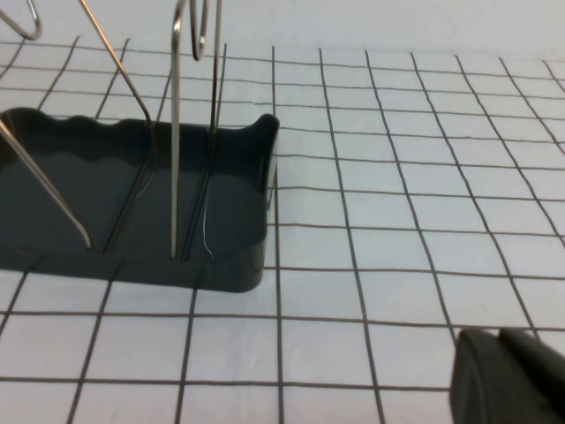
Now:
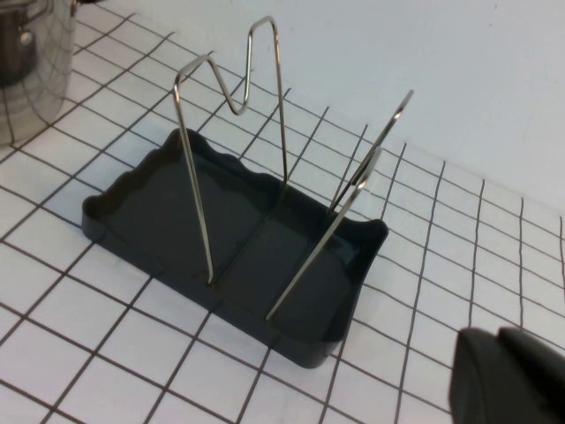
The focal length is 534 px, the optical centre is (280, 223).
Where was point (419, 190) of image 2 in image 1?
[305, 83]
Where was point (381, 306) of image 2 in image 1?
[306, 201]
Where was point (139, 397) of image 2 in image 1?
[50, 402]
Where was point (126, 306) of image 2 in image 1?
[4, 314]
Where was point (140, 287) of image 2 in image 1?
[15, 288]
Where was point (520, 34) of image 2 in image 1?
out of view
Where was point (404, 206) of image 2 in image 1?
[294, 102]
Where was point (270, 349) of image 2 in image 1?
[196, 290]
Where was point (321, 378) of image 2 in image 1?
[265, 295]
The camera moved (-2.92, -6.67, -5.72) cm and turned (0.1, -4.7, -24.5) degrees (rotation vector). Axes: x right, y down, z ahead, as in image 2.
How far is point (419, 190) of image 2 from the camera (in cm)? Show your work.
Match in image 1: (305, 83)
Lens distortion: small
Without the rotation = (305, 83) rotated by (-0.1, 4.7, 24.5) degrees = (404, 115)
Shift in y = 115 - 190 = -75 px
Pixels from centre = 115 - 223 = -108 px
Depth = (focal length * move down - pixels from centre * move ahead) / shift = (534 * (-6.67) - (-108) * (-5.72)) / (-75) = (-3561.78 - 617.76) / (-75) = -4179.54 / (-75) = 55.7 cm
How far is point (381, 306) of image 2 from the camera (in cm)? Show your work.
Match in image 1: (306, 201)
Lens distortion: small
Without the rotation = (306, 201) rotated by (-0.1, 4.7, 24.5) degrees = (356, 224)
Shift in y = 224 - 306 = -82 px
Pixels from centre = 224 - 223 = 1 px
Depth = (focal length * move down - pixels from centre * move ahead) / shift = (534 * (-6.67) - 1 * (-5.72)) / (-82) = (-3561.78 - (-5.72)) / (-82) = -3556.06 / (-82) = 43.4 cm
